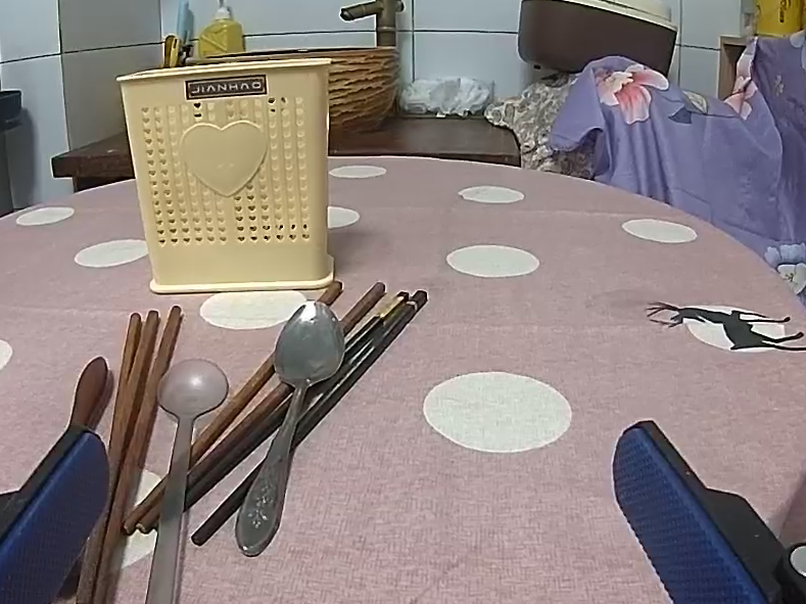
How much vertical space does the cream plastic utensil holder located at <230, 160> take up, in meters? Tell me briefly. It stands 0.15 m high.
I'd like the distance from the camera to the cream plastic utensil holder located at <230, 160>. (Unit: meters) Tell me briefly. 0.40 m from the camera.
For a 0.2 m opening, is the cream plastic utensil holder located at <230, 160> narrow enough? yep
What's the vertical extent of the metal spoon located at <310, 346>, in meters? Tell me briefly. It stands 0.03 m high.
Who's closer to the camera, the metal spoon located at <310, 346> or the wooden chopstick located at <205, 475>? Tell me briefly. Should be the wooden chopstick.
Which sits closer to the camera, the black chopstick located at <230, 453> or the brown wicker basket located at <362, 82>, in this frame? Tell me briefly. The black chopstick is in front.
